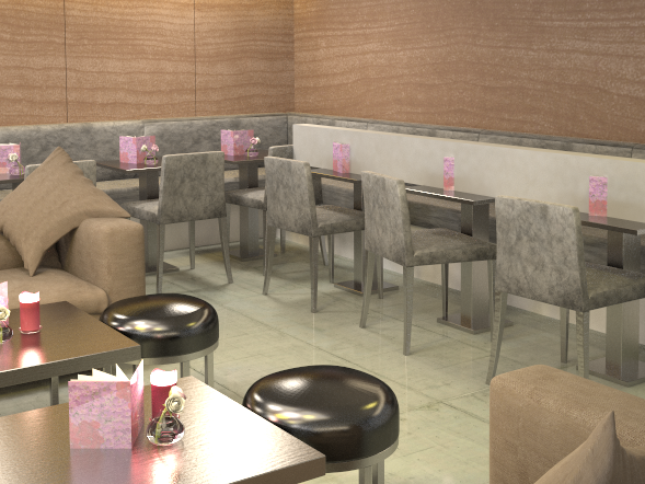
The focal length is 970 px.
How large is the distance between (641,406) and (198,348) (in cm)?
174

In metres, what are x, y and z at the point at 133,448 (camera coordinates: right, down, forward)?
(-0.44, 0.47, 2.30)

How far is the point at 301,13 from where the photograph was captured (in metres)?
7.19

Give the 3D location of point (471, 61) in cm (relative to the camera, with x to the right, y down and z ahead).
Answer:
(90, -108, 578)

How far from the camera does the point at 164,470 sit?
219 centimetres

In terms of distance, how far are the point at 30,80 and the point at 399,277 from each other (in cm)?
271

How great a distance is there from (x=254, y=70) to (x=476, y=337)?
3.36m

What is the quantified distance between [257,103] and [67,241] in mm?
3276

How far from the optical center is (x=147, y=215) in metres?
5.38

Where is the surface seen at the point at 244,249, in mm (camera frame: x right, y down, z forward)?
(-500, 42, 6269)

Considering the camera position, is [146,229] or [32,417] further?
[146,229]

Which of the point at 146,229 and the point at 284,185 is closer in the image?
the point at 284,185

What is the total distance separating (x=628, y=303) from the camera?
398cm

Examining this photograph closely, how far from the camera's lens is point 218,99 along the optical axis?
703 cm

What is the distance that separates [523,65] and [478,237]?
4.34 feet

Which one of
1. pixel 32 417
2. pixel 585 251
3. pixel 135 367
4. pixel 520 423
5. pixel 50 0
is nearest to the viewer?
pixel 520 423

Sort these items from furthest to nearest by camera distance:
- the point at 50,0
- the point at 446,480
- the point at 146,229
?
1. the point at 50,0
2. the point at 146,229
3. the point at 446,480

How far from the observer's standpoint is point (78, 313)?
11.2 ft

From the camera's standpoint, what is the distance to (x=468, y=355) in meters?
4.30

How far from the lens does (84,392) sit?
2275mm

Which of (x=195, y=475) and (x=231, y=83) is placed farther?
(x=231, y=83)

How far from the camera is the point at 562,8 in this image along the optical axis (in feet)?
16.9

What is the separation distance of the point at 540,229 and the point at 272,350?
1380mm
